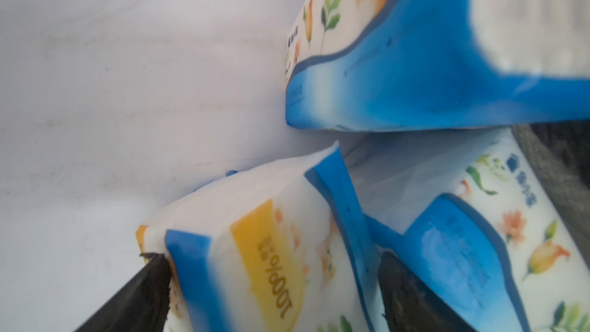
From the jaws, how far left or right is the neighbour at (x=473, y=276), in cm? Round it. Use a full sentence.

The left/right gap between the gripper fingers and the neighbour at (x=473, y=276) measures 7 cm to the right.

